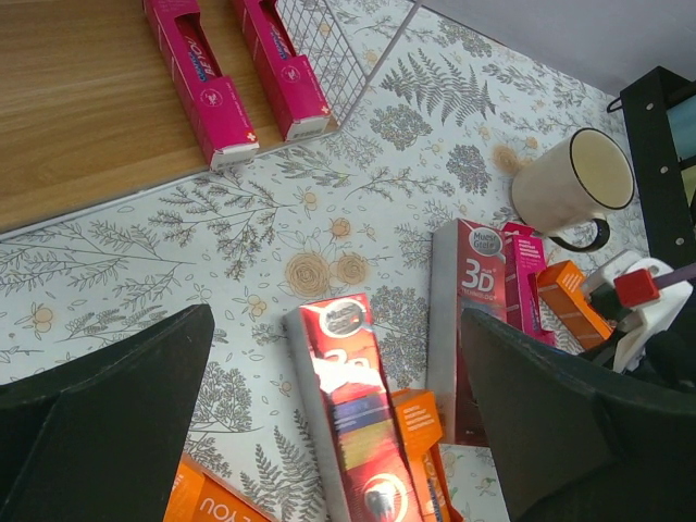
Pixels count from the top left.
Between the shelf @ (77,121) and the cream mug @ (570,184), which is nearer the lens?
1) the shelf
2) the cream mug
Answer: 1
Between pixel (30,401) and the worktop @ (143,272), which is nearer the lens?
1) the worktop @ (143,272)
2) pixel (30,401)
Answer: 2
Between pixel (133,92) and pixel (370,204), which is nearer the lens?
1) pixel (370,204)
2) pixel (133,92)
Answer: 2
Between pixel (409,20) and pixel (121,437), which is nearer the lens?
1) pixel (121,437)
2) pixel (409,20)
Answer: 1
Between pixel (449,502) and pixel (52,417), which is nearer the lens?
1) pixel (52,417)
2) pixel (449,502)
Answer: 1
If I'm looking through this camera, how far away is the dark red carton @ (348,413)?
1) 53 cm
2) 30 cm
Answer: 2
